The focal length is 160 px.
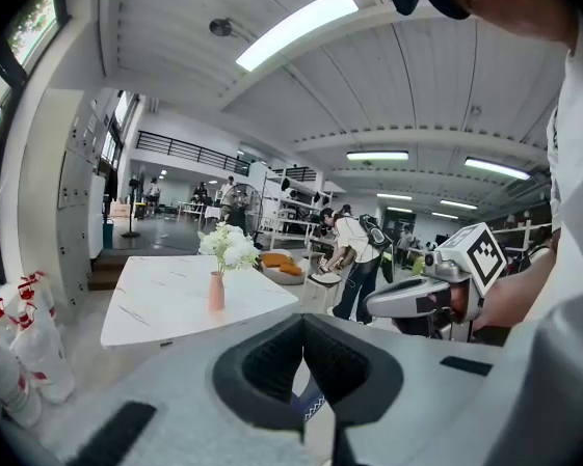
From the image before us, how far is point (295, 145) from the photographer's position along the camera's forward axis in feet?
11.460

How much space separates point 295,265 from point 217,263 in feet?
6.249

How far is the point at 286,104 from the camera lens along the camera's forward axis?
2148mm

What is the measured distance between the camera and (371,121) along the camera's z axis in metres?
2.100

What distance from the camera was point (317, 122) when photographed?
99.82 inches

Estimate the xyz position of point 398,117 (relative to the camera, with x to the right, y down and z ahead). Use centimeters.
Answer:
(159.6, -177.5, 177.0)

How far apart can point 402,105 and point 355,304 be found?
293.8 centimetres

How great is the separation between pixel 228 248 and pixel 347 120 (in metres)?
2.953

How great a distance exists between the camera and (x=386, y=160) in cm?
320.9

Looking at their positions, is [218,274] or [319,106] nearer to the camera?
[218,274]

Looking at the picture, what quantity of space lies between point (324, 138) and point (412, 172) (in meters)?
2.442

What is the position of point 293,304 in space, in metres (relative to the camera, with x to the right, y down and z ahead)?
(0.007, 0.309, 0.636)

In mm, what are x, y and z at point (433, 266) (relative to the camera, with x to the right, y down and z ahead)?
(204, 47, 173)

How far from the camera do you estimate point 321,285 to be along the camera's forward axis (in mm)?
1717

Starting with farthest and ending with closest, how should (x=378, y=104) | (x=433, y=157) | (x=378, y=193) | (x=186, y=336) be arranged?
(x=378, y=193), (x=433, y=157), (x=378, y=104), (x=186, y=336)

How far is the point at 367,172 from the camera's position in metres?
3.936

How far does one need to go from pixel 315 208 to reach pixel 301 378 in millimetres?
3664

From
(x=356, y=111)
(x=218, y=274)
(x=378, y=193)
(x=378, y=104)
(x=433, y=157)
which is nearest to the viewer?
(x=218, y=274)

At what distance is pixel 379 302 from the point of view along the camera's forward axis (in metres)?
0.166

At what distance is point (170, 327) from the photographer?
1.127 feet

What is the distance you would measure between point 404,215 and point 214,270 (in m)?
5.290

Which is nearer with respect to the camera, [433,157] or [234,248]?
[234,248]

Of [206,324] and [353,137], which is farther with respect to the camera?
[353,137]
